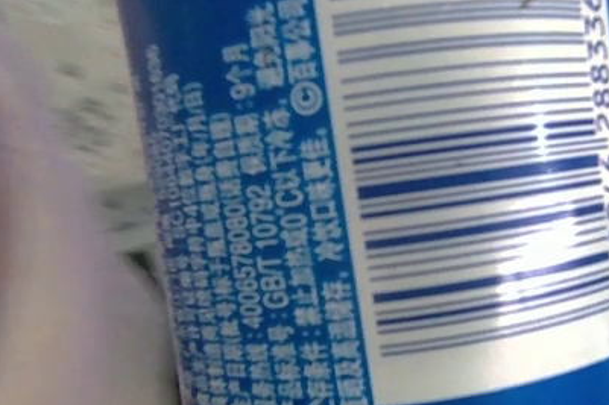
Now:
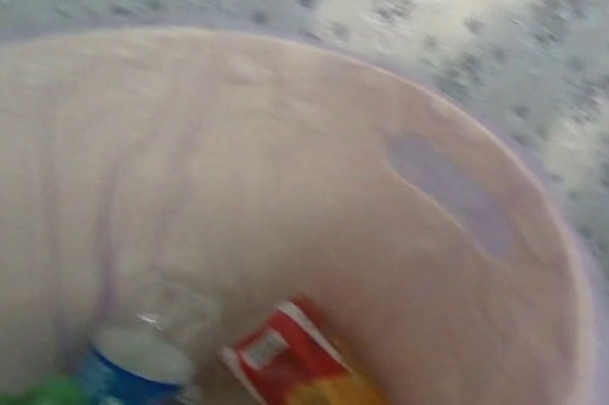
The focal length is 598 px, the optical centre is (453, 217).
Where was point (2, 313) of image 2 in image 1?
out of view
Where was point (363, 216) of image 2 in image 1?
out of view
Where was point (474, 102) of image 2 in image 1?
out of view
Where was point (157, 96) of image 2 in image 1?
out of view
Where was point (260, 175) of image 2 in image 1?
out of view
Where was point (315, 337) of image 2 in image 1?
out of view
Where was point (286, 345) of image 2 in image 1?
out of view
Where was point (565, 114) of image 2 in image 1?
out of view
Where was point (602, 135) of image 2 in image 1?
out of view
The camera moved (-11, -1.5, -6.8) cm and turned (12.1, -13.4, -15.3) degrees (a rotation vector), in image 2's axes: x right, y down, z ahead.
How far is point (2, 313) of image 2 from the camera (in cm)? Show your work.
Same point in image 1: out of view, so can't triangulate
Estimated depth ≈ 28.2 cm
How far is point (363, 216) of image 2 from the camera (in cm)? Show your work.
Same point in image 1: out of view, so can't triangulate
Estimated depth ≈ 34.0 cm
